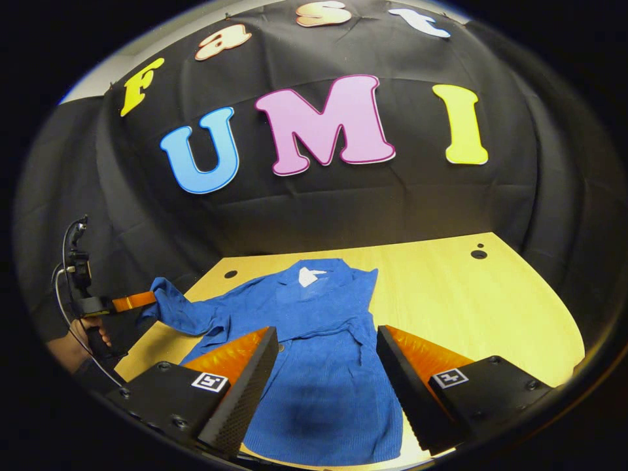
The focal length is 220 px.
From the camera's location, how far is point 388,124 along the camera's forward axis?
47.1 cm

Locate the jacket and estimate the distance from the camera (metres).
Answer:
(318, 307), 0.452 metres

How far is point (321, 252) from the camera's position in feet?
2.493

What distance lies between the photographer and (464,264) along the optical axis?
0.471 m

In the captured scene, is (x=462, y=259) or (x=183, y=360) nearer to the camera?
(x=183, y=360)

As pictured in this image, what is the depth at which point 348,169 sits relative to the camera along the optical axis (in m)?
0.574

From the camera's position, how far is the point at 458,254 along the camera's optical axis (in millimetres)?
524

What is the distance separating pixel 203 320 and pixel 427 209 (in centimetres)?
75.1

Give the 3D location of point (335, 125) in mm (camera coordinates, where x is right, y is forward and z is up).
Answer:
(60, 503, 341)

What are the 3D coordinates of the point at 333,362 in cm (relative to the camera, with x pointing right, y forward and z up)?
(3.3, 29.1, -24.1)

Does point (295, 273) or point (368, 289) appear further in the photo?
point (295, 273)

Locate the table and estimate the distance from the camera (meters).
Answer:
(470,307), 0.328 meters

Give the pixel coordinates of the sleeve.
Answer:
[181,314]

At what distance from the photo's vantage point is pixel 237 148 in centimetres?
59.5

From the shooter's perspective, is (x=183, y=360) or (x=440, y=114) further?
(x=440, y=114)

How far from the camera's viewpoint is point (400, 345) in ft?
0.341

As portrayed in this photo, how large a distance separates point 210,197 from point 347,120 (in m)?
0.559

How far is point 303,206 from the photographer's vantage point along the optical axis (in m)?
0.675

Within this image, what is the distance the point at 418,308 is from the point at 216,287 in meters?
0.626

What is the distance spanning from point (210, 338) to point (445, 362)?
473 millimetres
